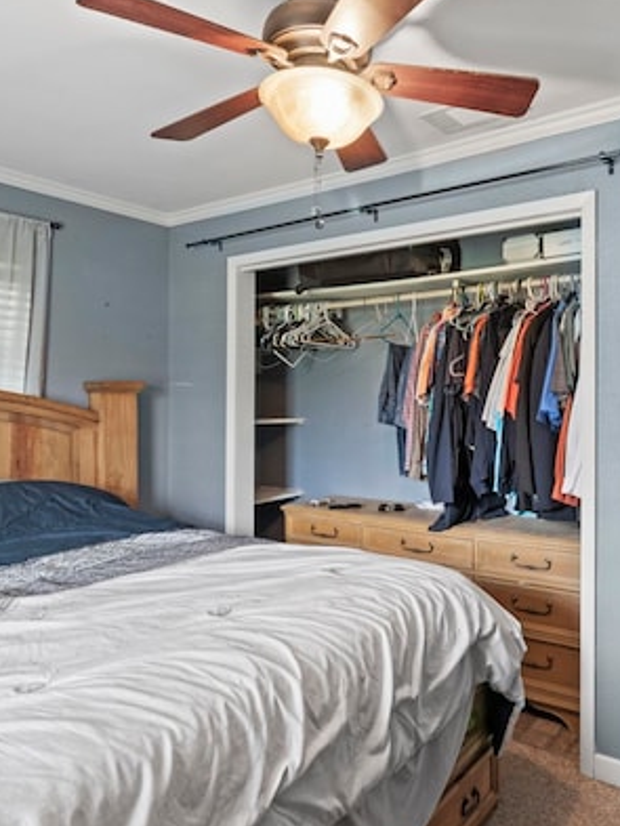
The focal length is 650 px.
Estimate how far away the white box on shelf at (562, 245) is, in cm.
275.4
